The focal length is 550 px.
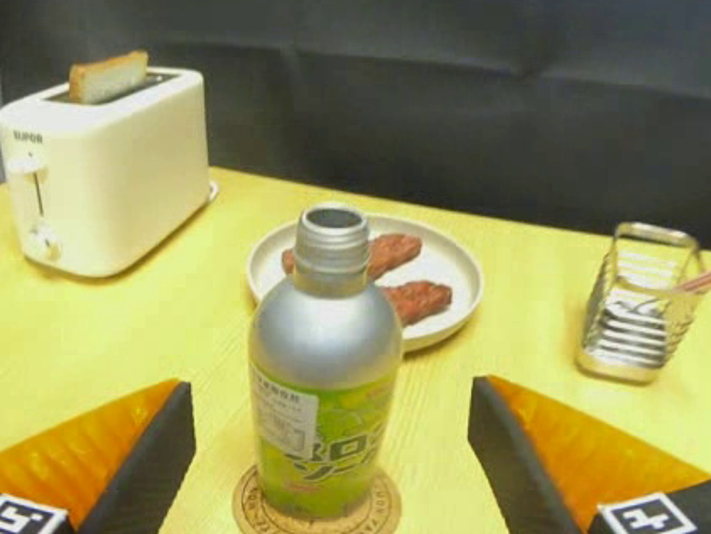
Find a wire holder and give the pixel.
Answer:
(639,301)

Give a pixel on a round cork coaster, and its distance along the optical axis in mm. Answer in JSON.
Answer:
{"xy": [316, 519], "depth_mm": 254}

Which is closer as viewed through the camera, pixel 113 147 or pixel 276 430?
pixel 276 430

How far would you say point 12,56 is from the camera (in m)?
0.832

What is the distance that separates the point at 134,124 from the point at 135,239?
120 mm

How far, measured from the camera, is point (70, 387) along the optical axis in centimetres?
34.0

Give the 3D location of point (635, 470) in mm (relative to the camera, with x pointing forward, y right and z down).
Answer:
(96, 57, 51)

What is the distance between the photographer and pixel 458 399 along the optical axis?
34.7 centimetres

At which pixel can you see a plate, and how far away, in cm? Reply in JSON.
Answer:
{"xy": [456, 271], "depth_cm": 45.9}

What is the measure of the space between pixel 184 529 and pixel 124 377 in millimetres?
144

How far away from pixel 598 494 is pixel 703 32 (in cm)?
59.9

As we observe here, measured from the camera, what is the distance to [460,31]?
56.3 cm

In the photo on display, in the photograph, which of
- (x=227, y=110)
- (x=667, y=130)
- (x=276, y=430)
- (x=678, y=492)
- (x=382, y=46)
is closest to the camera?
(x=678, y=492)

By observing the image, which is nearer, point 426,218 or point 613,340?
point 613,340

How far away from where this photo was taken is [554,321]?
0.417m

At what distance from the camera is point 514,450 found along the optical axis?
0.374 feet

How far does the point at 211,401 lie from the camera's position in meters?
0.343

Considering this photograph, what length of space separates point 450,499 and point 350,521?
56 millimetres

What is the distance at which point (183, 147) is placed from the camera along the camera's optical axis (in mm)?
539

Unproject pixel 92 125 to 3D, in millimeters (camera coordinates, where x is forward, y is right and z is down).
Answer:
(393, -212, -122)

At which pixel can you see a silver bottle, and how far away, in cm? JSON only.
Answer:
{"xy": [323, 365], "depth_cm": 18.0}

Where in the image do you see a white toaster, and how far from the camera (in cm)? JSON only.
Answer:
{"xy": [105, 169], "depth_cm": 42.6}
